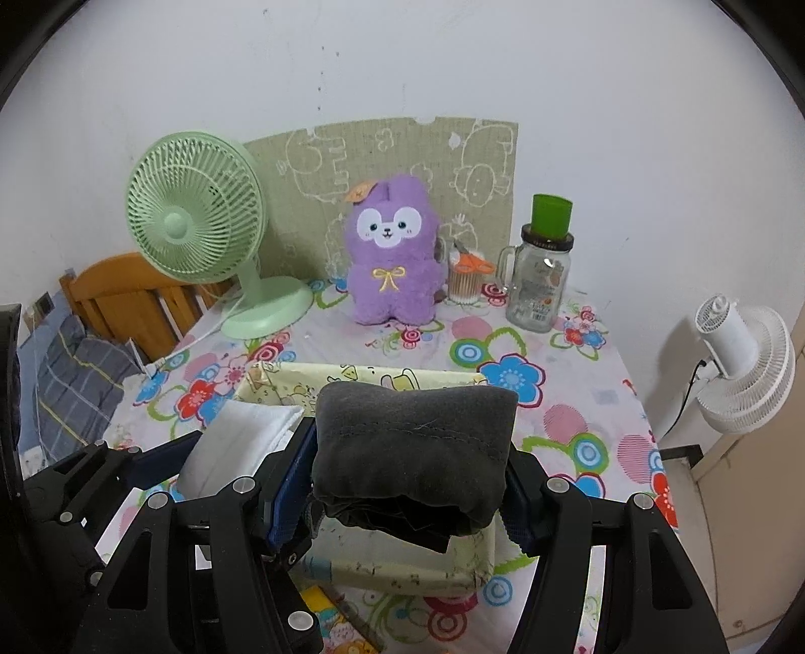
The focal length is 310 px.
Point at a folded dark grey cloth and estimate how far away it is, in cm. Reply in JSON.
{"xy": [413, 443], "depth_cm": 8.5}
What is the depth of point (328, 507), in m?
0.087
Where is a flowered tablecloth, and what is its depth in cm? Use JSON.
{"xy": [579, 403], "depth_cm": 31.1}
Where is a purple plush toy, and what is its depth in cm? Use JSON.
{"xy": [390, 252], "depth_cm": 39.9}
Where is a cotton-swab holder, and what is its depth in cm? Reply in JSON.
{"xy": [466, 282], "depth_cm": 45.2}
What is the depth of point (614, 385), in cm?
32.5
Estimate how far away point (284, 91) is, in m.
0.346
